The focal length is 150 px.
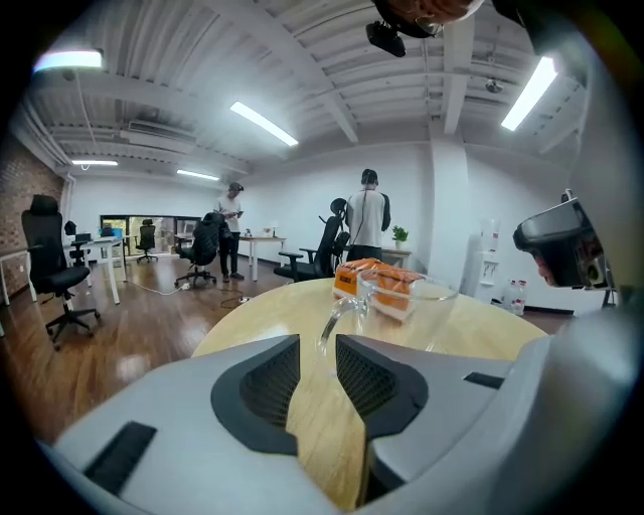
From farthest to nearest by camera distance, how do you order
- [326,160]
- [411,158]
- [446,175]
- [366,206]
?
[326,160], [411,158], [446,175], [366,206]

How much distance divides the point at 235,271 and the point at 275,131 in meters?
2.364

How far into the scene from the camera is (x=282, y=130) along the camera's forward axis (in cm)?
176.5

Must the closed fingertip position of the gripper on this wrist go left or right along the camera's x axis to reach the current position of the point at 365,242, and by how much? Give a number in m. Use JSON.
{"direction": "right", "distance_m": 0.410}

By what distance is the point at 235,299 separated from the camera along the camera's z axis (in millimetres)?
1736

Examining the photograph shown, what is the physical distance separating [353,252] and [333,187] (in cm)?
184.6

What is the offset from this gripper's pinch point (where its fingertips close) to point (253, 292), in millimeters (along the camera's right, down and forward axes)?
(-977, 455, 1918)

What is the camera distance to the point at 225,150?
303.9 cm

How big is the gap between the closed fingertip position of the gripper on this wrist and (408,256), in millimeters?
1646

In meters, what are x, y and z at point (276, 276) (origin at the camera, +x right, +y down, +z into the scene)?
(-0.880, 0.384, 2.887)

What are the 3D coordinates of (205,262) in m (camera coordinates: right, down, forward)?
(-1.662, 0.080, 1.886)

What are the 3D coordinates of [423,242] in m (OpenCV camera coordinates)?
(1.641, -0.220, 2.186)

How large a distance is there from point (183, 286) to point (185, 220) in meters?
3.980

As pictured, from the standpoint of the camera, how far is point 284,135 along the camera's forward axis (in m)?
1.885

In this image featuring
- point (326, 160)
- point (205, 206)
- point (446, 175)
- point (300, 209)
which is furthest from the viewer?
point (205, 206)

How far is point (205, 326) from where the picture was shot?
112.6 cm

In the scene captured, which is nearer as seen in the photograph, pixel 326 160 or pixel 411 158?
pixel 411 158

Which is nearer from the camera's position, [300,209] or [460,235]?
[460,235]

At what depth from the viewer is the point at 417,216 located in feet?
7.146

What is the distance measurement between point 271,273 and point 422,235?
2.897m

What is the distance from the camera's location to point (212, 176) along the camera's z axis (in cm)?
344.2

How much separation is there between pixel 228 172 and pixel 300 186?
3097 mm

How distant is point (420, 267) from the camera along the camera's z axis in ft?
7.392

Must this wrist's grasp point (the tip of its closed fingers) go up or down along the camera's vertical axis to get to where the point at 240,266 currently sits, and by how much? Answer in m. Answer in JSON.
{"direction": "down", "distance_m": 0.177}

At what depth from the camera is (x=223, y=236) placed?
1973mm

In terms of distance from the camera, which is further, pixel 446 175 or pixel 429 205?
pixel 429 205

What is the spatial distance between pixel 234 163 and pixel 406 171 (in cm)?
427.1
